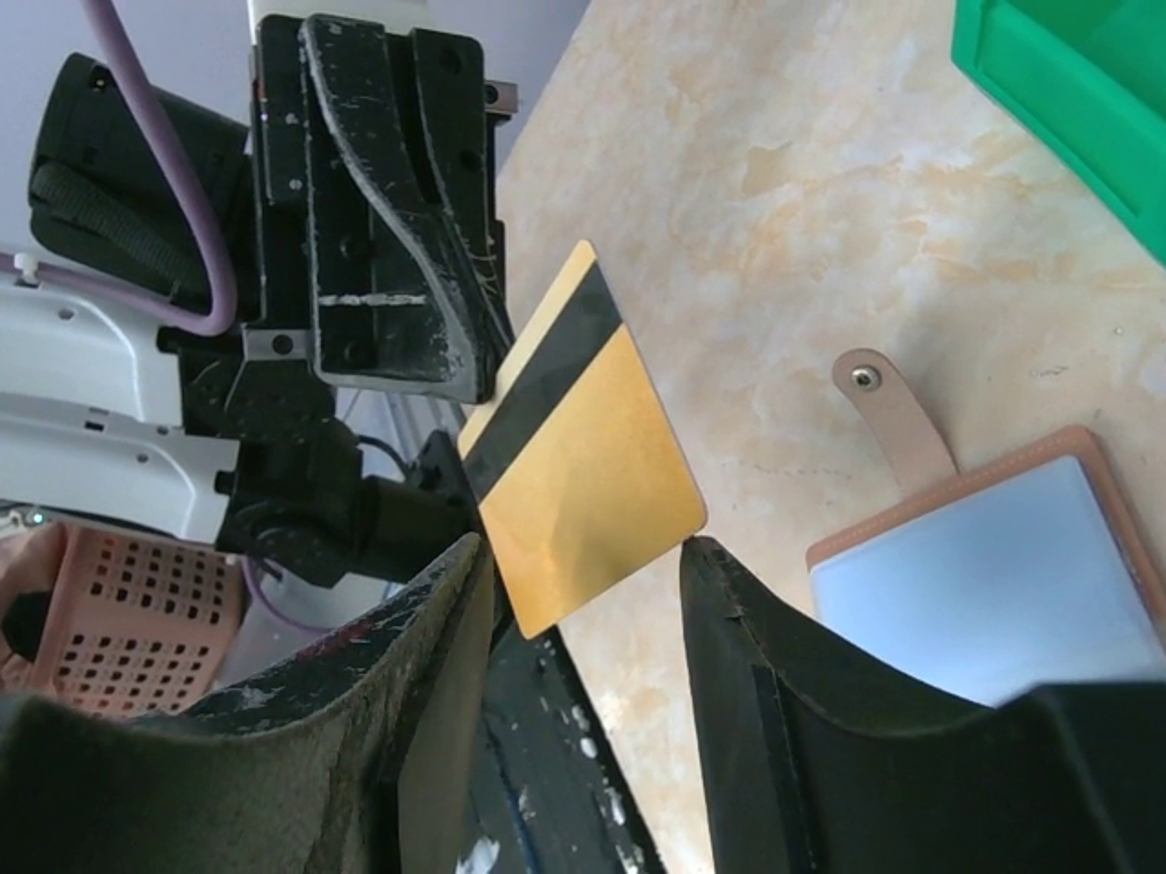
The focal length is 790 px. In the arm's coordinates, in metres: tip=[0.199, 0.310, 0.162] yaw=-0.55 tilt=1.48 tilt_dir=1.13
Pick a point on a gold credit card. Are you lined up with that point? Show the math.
Gold credit card: pixel (574, 459)
Where the gripper would land if it went straight down: (594, 552)
Offset right in the image ≈ 0.003 m
Offset up in the image ≈ 0.016 m
Image right, in the arm's axes = (cos(yaw), sin(yaw)) = (cos(-0.55), sin(-0.55)) = (0.853, -0.523)
Image up, in the arm's axes = (-sin(yaw), cos(yaw)) = (0.523, 0.853)
Move = offset right × image right + offset up × image up = 0.003 × (0.853, -0.523) + 0.016 × (0.523, 0.853) = (0.011, 0.012) m
Goal = tip + move = (0.199, 0.310) + (0.011, 0.012) = (0.210, 0.322) m
Distance to move = √(0.011² + 0.012²) = 0.016 m
Lined up (within 0.02 m)? 0.016 < 0.02, so yes
